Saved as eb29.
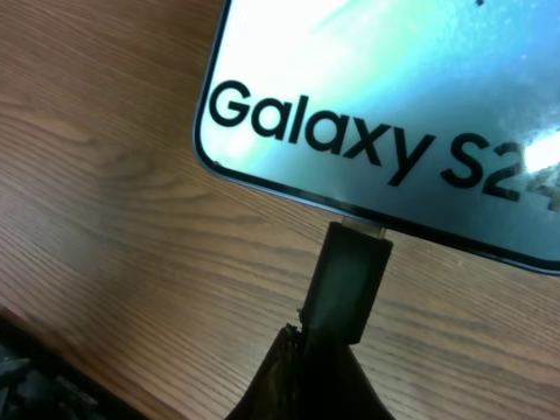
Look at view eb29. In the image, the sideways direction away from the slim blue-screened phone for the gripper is left.
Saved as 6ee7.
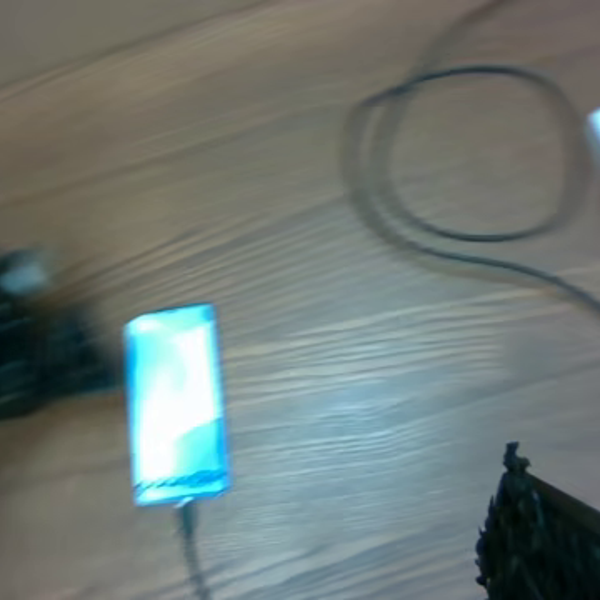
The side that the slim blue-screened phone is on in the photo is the left.
